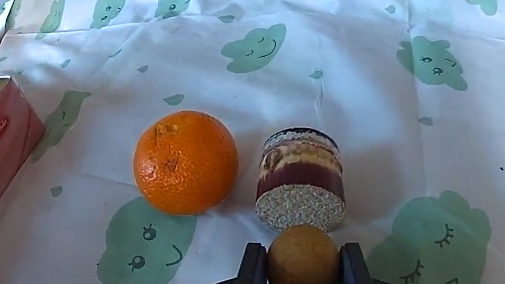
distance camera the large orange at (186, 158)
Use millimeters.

129 mm.

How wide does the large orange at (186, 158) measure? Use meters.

0.04 m.

